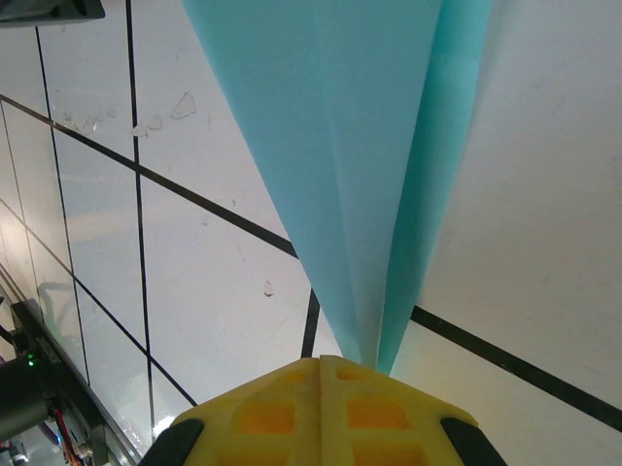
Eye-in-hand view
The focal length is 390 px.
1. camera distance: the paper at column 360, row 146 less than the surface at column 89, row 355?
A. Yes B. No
A
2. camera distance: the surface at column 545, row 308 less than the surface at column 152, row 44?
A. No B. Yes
B
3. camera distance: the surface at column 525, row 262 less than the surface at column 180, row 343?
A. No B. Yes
B
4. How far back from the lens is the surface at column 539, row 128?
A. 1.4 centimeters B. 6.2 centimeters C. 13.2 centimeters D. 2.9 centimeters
B
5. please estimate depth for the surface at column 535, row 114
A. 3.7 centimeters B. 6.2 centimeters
B
